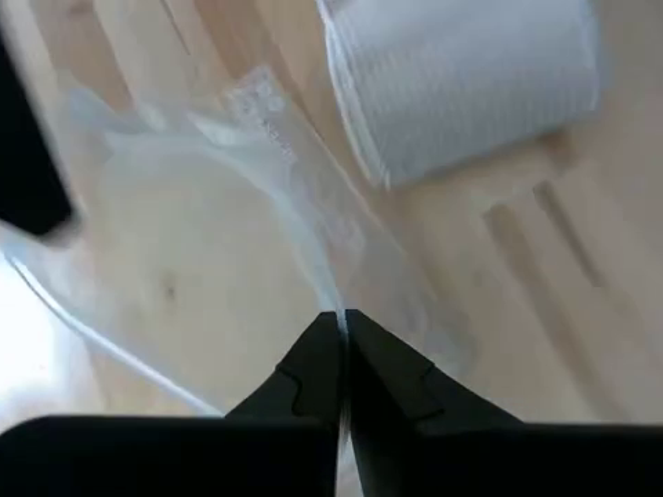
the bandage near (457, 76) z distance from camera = 159 mm.
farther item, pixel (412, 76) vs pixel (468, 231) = Pixel (468, 231).
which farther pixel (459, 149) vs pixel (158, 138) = Pixel (158, 138).
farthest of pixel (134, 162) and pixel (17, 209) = Pixel (134, 162).
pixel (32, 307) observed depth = 261 mm.
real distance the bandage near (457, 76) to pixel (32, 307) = 268 mm.
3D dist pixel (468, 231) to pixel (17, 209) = 162 mm.
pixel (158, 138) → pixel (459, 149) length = 160 mm.
